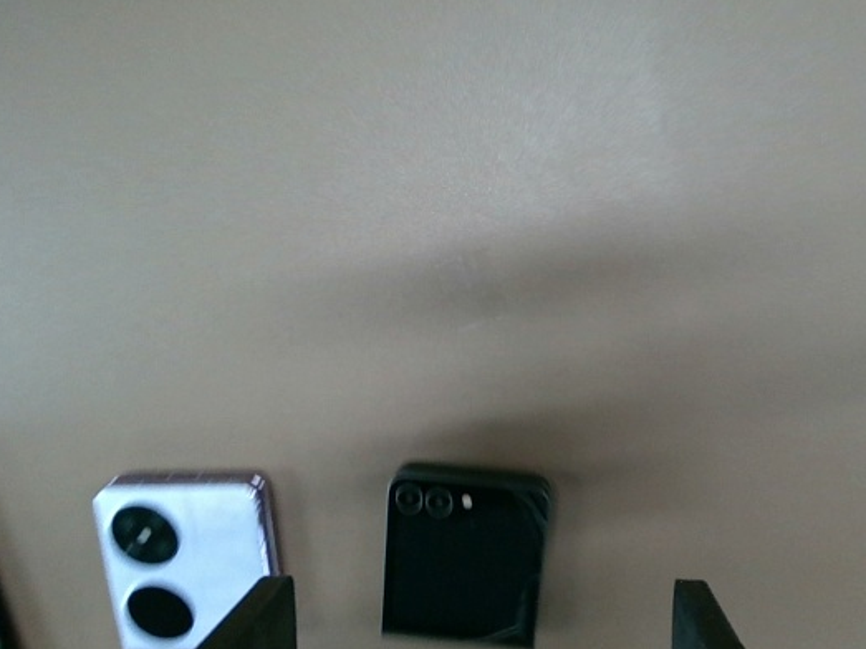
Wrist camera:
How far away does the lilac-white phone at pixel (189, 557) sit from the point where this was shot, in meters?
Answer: 0.289 m.
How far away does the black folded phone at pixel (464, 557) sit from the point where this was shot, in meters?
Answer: 0.284 m.
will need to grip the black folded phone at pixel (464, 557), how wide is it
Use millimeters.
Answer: 70 mm.
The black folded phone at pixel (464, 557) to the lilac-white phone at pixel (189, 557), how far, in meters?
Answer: 0.125 m.
